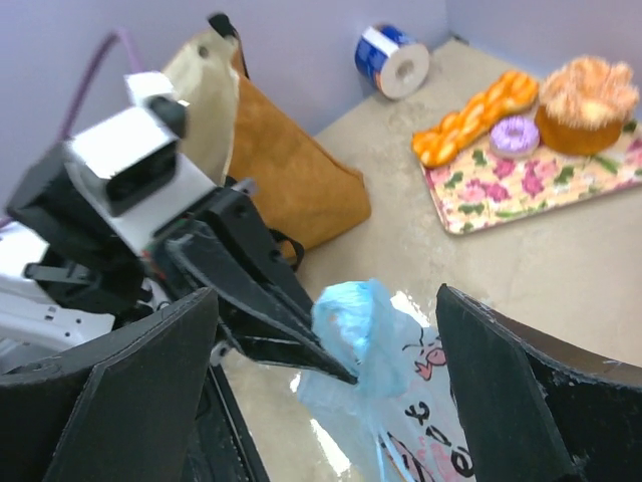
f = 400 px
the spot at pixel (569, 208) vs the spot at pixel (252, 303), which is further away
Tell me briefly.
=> The spot at pixel (569, 208), I'd say.
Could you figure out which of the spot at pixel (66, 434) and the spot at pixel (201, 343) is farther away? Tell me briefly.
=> It's the spot at pixel (201, 343).
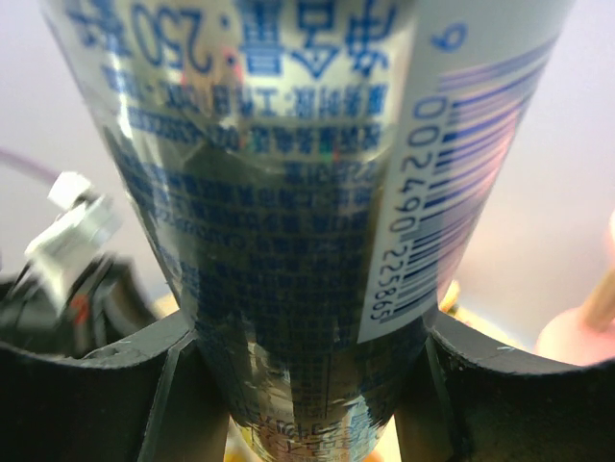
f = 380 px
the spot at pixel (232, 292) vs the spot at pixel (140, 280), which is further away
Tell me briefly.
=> The spot at pixel (140, 280), I'd say.
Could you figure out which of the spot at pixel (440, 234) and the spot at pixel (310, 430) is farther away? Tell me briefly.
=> It's the spot at pixel (310, 430).
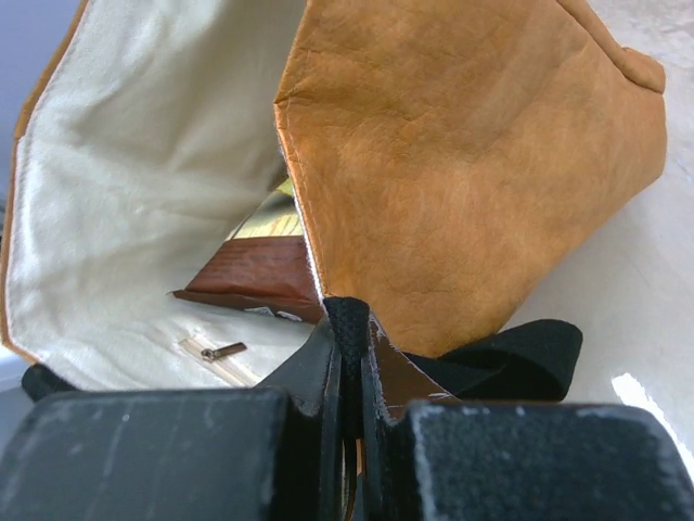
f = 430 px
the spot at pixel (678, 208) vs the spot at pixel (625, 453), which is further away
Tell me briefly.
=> The spot at pixel (678, 208), I'd say.
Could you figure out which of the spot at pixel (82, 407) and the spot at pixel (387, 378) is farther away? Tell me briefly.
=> It's the spot at pixel (387, 378).
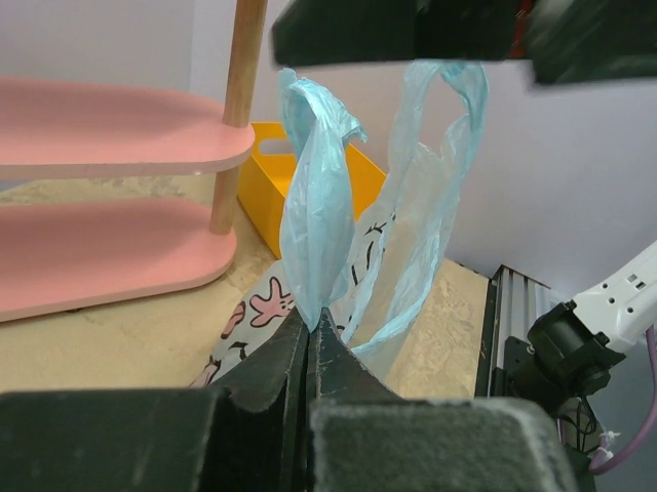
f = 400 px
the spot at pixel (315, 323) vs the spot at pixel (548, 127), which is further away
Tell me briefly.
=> The spot at pixel (548, 127), I'd say.
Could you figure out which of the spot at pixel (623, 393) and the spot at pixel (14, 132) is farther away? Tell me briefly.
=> It's the spot at pixel (623, 393).
